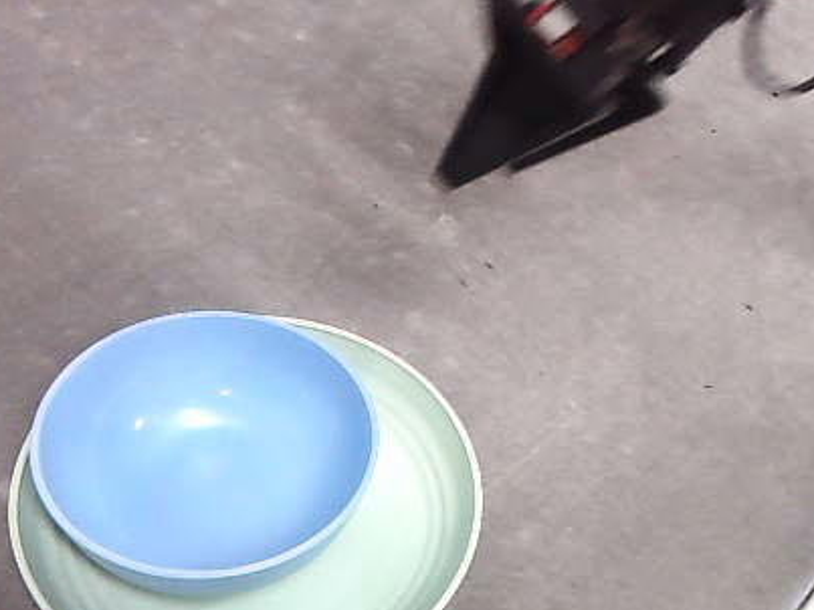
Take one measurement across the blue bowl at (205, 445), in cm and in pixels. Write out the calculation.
Real size ≈ 13.6 cm
Edges: (93, 557), (310, 339)
Size in pixels = √((310 − 93)² + (557 − 339)²) = 308 px
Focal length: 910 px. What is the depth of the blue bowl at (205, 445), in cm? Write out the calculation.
Distance = focal length × real size / size in pixels = 910 × 13.6 / 308 = 40.2 cm
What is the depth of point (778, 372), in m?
0.54
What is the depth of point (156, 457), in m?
0.42
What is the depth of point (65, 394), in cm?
38.0
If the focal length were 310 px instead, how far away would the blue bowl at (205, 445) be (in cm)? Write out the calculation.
Distance = focal length × real size / size in pixels = 310 × 13.6 / 308 = 13.7 cm
